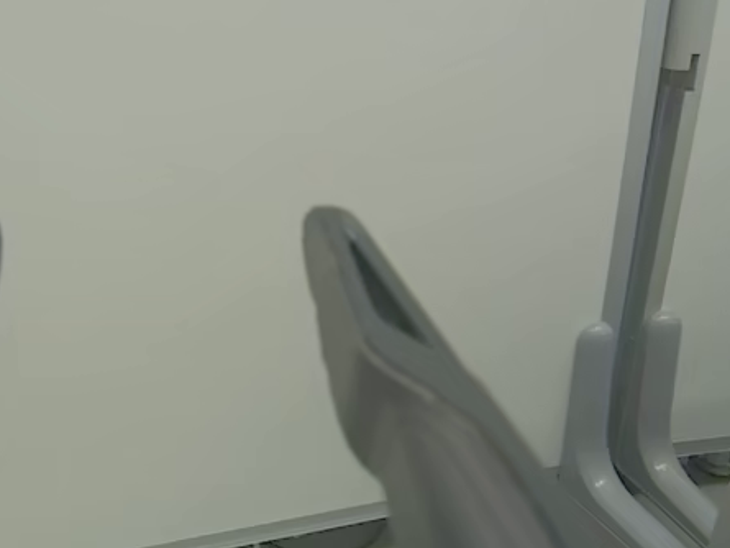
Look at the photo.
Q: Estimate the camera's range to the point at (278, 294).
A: 0.705 m.
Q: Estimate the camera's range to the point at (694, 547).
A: 0.889 m.
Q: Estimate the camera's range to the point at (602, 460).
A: 0.923 m.
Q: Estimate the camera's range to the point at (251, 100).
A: 0.625 m.
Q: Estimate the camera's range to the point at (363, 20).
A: 0.639 m.
